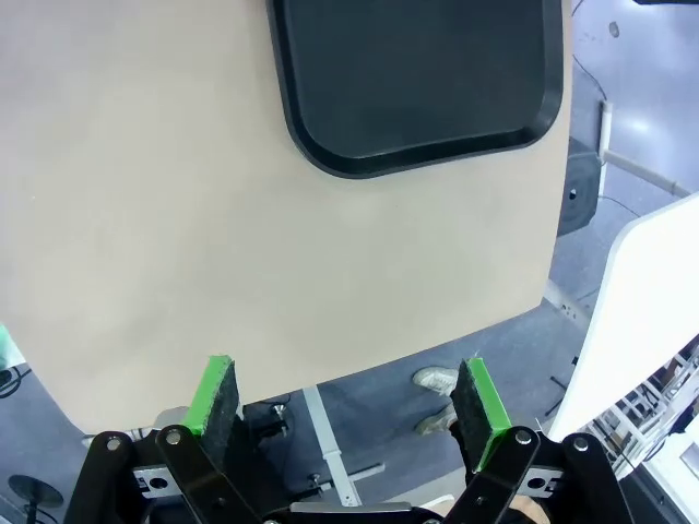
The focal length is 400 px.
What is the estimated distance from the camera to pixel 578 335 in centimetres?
235.3

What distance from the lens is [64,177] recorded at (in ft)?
0.783

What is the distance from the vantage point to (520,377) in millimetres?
2327

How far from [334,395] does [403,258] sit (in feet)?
4.953

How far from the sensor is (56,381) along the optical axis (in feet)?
1.046

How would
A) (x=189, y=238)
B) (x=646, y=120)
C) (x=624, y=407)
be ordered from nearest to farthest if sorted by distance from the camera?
1. (x=189, y=238)
2. (x=646, y=120)
3. (x=624, y=407)

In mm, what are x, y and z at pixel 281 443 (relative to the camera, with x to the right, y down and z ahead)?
(-340, 847, 1806)

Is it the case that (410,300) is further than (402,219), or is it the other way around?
(410,300)

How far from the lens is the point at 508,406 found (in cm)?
248.3

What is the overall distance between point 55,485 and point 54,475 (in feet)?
0.425

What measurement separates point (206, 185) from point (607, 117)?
183.0 centimetres

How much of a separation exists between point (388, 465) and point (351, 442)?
0.451 metres

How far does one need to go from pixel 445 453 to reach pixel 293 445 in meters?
1.152

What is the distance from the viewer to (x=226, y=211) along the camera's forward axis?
299mm

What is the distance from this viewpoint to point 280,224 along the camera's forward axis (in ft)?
1.052

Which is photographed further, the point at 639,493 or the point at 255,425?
the point at 639,493

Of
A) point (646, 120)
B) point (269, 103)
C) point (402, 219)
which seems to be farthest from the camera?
point (646, 120)

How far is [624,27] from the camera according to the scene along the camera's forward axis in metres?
1.262

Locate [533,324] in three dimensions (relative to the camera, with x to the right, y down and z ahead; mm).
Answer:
(1045, 302, 2080)

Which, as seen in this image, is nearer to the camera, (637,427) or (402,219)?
(402,219)

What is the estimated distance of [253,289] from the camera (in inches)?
13.51

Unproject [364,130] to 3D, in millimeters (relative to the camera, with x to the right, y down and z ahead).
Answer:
(11, -111, 297)

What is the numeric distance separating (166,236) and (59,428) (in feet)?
6.152
